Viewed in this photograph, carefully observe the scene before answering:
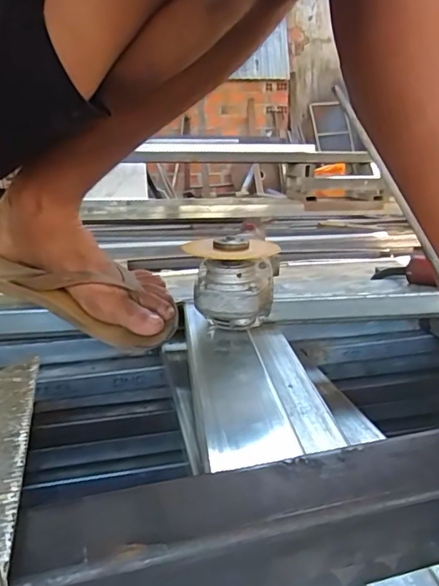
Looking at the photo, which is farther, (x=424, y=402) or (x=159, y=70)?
(x=424, y=402)

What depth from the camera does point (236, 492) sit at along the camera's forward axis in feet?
0.663

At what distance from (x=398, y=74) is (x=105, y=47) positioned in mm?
213

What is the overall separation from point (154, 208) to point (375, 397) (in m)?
1.751

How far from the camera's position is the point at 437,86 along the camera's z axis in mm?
262

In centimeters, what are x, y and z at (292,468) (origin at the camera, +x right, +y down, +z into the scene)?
(3.1, 7.4, 21.5)

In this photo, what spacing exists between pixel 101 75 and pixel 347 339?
18.75 inches

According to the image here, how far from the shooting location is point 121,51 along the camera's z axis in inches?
14.77

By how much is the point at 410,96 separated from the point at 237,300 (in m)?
0.203

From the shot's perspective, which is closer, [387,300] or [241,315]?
[241,315]

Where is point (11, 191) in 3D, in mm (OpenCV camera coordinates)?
(-214, -105, 522)

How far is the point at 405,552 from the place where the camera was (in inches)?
7.99

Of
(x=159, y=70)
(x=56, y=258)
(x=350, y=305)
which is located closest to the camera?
(x=159, y=70)

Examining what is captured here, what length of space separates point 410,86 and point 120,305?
0.339 m

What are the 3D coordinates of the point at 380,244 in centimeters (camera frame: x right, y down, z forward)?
(73.1, -22.1, 227.0)

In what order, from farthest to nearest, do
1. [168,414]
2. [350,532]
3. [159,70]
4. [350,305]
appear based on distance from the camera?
[168,414], [350,305], [159,70], [350,532]

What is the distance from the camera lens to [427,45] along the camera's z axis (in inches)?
10.46

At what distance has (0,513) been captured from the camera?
0.619 ft

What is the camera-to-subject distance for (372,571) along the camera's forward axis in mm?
202

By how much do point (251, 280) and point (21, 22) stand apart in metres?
0.250

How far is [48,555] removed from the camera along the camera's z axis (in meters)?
0.173

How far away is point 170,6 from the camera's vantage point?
0.353 m
